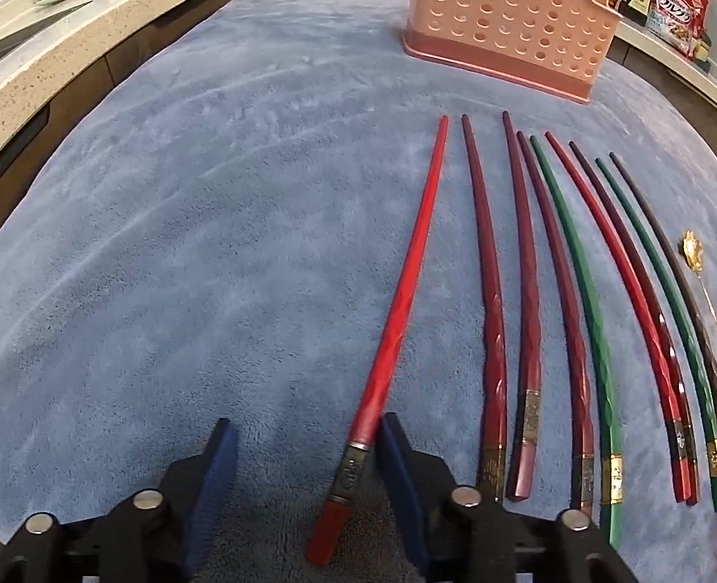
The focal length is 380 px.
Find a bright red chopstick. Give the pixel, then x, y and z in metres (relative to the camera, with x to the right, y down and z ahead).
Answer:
(400, 320), at (0.016, 0.011, 0.143)

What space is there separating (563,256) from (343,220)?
0.11m

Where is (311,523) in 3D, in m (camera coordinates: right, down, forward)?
(-0.013, 0.071, 0.102)

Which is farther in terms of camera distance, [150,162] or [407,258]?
[150,162]

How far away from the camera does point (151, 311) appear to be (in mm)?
134

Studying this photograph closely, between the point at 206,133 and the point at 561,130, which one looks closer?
the point at 206,133

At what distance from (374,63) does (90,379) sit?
0.28 m

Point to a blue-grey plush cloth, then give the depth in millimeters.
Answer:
(191, 245), 151 millimeters

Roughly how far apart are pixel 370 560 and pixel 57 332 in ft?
0.49

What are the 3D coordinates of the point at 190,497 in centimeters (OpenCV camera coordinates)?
(-3.7, 4.6, 7.1)

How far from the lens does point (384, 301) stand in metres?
0.15

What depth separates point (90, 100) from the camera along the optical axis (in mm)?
269

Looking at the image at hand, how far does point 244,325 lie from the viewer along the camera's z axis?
0.441 feet

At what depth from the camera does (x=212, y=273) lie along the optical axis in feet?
0.48

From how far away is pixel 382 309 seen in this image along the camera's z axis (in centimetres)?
14.4

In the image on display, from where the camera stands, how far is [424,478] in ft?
0.27

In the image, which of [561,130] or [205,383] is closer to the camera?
[205,383]

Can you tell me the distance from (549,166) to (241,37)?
28.4cm

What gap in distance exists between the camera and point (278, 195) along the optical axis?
0.17m
